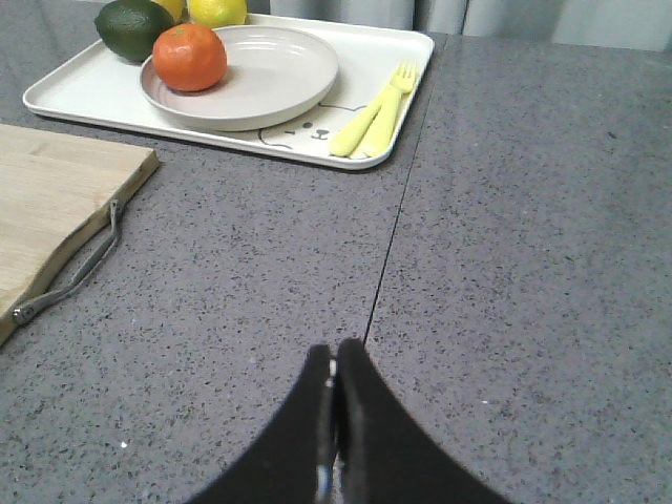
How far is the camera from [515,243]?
384 mm

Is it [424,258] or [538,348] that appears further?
[424,258]

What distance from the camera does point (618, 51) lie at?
0.60 metres

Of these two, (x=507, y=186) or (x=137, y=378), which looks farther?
(x=507, y=186)

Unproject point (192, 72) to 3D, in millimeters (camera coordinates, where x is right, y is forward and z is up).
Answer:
(-136, 506, 162)

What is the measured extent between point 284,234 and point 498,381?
18.3 centimetres

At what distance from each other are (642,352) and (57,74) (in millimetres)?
594

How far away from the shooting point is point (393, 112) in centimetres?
48.7

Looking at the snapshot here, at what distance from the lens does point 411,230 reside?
1.294ft

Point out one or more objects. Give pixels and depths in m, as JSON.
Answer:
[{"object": "yellow fork", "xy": [384, 113], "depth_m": 0.486}]

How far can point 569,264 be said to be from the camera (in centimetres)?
36.7

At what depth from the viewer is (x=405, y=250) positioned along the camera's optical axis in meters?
0.38

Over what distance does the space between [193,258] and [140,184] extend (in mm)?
101

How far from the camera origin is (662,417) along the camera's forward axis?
286 millimetres

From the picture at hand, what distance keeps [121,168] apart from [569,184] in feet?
1.21

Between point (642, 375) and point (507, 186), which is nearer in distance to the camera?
point (642, 375)

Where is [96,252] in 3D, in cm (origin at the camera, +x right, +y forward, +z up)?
(-16.8, 36.9, -0.9)

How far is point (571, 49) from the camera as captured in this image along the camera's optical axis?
1.986 ft
